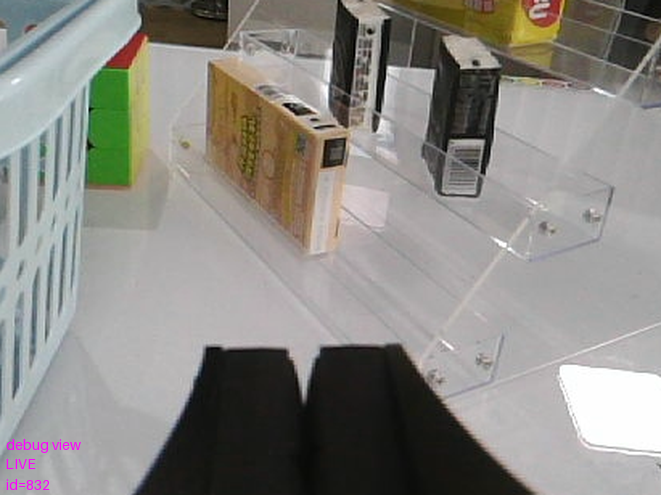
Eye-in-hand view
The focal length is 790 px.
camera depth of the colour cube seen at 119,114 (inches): 21.1
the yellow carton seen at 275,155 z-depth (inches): 20.0
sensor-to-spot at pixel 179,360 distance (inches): 16.2
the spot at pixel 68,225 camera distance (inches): 14.1
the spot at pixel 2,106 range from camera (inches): 8.1
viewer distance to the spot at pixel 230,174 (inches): 22.5
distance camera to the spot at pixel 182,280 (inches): 18.7
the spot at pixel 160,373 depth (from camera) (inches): 15.8
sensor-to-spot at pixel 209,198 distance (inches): 22.4
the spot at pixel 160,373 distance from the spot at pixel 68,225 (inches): 3.6
